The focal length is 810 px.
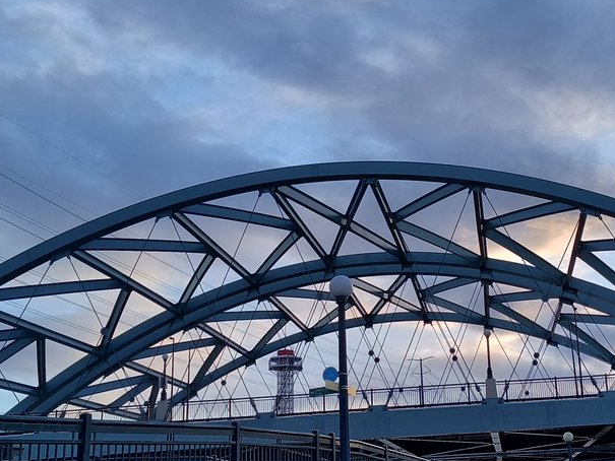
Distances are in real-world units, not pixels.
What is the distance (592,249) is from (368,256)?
12.7 m

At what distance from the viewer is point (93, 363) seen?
5139cm

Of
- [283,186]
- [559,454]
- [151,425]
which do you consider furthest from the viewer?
[559,454]

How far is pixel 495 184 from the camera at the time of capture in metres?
37.9

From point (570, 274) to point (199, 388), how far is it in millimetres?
29940

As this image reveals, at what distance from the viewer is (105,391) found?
5620cm

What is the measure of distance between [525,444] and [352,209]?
2151cm

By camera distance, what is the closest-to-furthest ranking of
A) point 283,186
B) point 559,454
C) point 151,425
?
point 151,425, point 283,186, point 559,454

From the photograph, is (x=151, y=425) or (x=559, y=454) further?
(x=559, y=454)

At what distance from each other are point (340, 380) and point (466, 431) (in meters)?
31.6

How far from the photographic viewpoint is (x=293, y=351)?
5891 cm

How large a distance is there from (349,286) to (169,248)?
98.1 feet

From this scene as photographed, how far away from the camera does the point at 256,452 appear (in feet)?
39.1

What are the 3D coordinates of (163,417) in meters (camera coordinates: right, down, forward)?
(-9.01, 11.92, 52.16)

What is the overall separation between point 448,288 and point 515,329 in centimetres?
687

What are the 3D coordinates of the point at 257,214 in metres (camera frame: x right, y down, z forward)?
(-2.37, -0.73, 40.88)

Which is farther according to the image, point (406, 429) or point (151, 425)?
point (406, 429)

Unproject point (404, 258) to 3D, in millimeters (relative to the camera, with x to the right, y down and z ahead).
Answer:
(5413, 1577, 44910)

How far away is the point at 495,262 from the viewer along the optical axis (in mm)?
43889

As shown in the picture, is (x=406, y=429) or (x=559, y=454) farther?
(x=559, y=454)

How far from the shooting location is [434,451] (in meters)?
54.4

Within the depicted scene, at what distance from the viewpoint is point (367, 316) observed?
179 ft

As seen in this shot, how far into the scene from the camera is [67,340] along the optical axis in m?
48.1
